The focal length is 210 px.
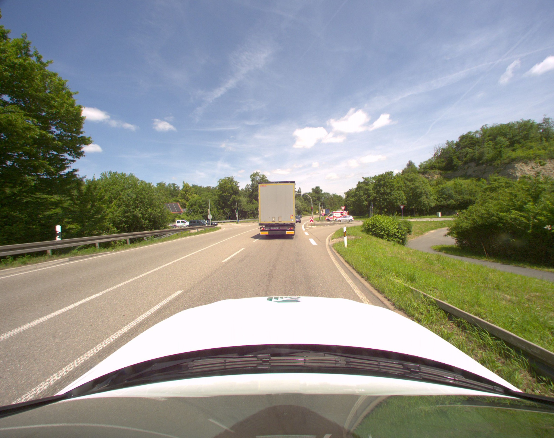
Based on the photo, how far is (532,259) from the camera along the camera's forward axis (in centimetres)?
1039

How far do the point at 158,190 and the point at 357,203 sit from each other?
53811mm

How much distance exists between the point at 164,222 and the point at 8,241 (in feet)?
63.5

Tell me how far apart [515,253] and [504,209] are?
103 inches

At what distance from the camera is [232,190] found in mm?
67603

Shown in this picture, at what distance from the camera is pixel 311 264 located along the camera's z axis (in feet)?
22.1

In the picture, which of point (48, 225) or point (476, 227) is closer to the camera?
point (48, 225)

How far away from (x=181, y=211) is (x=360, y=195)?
61.4 m

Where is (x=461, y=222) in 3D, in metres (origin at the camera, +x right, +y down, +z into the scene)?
(13.71, 0.34, 15.78)

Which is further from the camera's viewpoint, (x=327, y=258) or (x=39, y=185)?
(x=39, y=185)

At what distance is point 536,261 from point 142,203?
109 ft

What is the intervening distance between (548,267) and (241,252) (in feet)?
46.0

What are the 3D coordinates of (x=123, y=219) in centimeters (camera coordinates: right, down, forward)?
(-1631, 18, 2153)

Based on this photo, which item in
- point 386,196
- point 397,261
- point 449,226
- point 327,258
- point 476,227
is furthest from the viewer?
point 386,196

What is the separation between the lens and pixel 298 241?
13.4 meters

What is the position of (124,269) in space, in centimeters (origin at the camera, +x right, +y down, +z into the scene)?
(-485, 158, 642)

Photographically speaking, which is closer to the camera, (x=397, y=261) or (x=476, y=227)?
(x=397, y=261)

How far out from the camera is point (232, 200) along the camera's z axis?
64589 mm

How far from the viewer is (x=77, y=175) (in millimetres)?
12557

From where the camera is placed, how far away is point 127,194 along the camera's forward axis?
22518 millimetres

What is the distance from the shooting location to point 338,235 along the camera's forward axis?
565 inches

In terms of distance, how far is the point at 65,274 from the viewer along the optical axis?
5.96 m

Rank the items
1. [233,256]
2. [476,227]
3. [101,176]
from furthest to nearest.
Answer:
1. [101,176]
2. [476,227]
3. [233,256]
